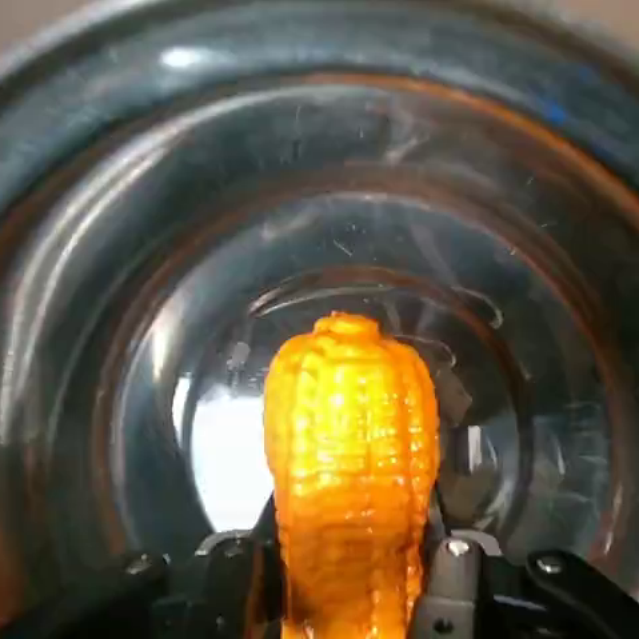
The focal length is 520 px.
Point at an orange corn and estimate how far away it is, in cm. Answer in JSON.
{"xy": [352, 452], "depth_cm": 11.4}
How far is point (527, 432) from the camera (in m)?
0.193
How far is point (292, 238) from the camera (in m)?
0.187
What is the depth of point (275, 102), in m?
0.143
